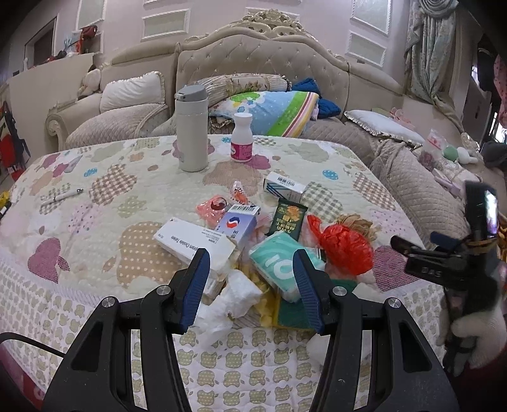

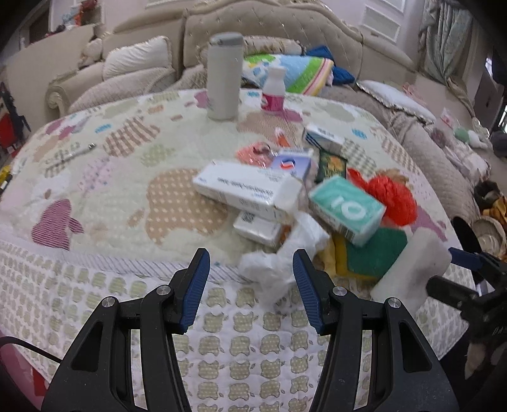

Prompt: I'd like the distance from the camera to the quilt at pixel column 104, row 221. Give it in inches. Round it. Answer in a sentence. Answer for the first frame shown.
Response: I'd say 10 in.

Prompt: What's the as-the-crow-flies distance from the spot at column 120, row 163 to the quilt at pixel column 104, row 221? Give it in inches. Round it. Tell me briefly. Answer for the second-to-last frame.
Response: 8 in or so.

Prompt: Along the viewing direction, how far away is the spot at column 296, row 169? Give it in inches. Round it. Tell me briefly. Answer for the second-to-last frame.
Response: 17 in, roughly.

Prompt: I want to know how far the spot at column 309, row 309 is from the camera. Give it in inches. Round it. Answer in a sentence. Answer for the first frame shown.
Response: It's about 3 in away.

